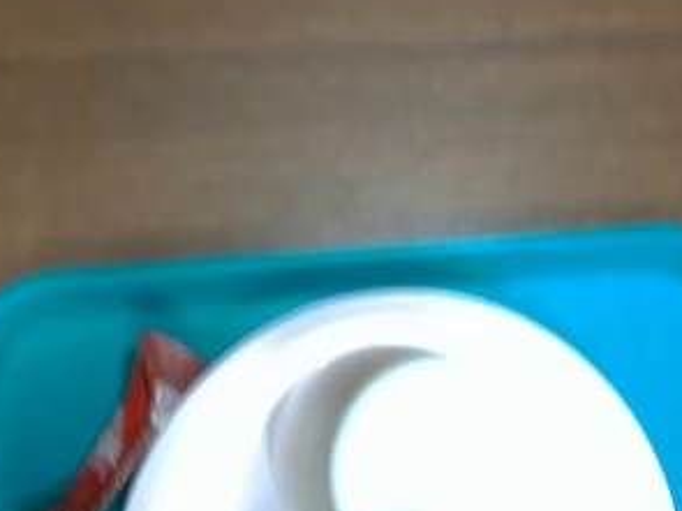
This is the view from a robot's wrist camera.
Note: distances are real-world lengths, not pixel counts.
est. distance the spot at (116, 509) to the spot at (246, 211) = 0.111 metres
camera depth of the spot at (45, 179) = 0.266 metres
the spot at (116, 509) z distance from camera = 0.245 metres
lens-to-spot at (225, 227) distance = 0.271 metres
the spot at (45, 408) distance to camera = 0.250 metres
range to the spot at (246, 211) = 0.273 metres
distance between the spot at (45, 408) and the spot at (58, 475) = 0.023 metres
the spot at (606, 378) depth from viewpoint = 0.276 metres
